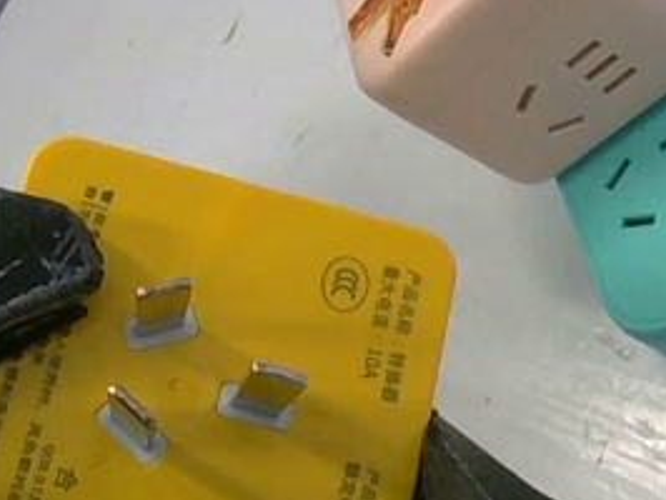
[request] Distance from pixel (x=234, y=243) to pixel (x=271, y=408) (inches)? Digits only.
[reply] 0.9
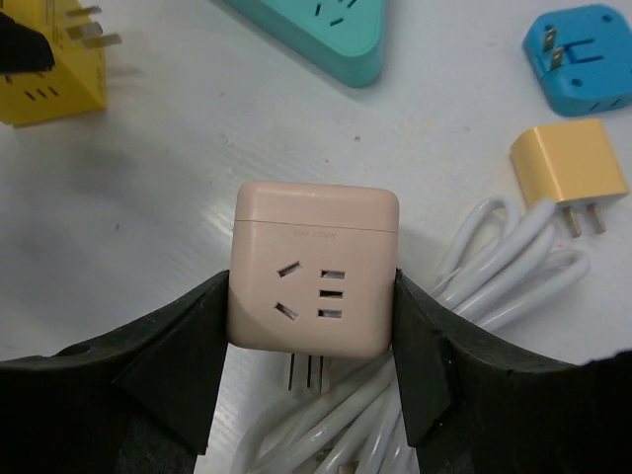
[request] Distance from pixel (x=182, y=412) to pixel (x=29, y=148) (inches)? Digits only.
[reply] 8.4
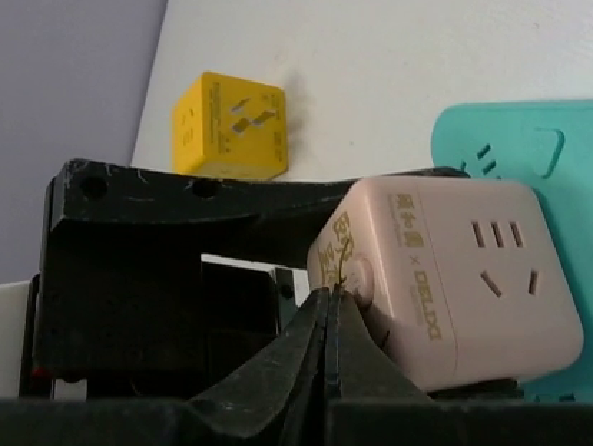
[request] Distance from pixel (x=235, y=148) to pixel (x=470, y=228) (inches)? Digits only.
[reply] 9.2
